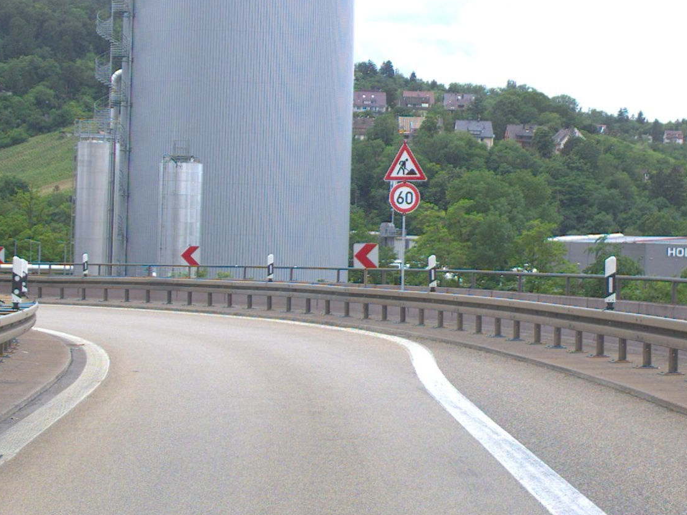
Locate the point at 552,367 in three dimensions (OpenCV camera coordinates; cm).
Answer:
(266, 140, 2692)

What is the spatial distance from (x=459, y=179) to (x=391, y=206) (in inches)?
55.2

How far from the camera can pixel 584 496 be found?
13118mm

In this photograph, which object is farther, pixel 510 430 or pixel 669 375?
pixel 669 375

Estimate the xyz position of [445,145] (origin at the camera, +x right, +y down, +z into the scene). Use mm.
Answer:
(1965, -2156, 40903)

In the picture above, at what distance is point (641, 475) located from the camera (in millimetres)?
14312

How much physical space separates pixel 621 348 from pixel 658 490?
14076mm

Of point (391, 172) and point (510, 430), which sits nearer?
point (510, 430)

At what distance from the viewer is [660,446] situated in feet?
53.7

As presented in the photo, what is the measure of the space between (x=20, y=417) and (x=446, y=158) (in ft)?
77.3

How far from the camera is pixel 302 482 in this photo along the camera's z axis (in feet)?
45.3

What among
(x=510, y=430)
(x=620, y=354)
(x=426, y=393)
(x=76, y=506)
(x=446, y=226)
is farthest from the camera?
(x=446, y=226)

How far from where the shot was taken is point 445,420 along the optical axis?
1882cm

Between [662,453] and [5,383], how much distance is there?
344 inches

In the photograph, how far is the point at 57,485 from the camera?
1352 cm

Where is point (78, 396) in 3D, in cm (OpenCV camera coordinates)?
(-270, 141, 2155)

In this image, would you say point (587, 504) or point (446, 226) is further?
point (446, 226)

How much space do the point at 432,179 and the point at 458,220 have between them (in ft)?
3.08

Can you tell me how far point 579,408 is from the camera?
20.2 metres

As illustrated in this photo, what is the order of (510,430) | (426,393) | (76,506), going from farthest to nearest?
(426,393) → (510,430) → (76,506)

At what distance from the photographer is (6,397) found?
20364 mm

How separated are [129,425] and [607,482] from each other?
5.49 m

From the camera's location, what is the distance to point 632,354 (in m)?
28.6
